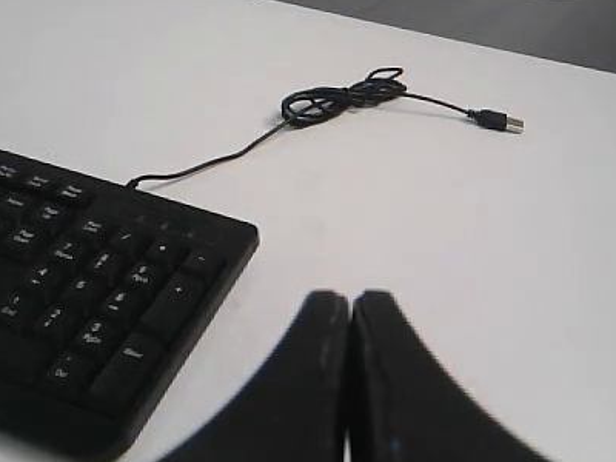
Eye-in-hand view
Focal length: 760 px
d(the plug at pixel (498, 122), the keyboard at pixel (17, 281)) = 33.1cm
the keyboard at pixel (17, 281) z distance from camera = 33.6cm
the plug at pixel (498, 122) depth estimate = 52.1cm
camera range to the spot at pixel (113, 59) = 54.6cm
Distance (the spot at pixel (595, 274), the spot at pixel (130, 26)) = 39.1cm
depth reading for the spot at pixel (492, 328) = 37.4cm
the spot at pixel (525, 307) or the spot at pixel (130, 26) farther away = the spot at pixel (130, 26)
